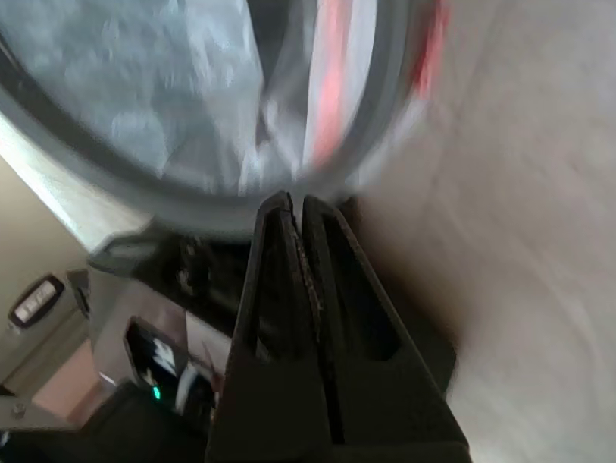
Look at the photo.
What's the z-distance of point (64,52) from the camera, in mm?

That's 265 mm.

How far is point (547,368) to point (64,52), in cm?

It comes to 62.3 cm.

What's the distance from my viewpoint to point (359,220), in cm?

It's about 63.0 cm away.

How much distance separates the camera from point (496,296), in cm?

I'd say 59.9 cm.

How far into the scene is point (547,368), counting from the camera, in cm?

62.6 cm, roughly.

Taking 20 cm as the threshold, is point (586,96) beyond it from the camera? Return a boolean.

True

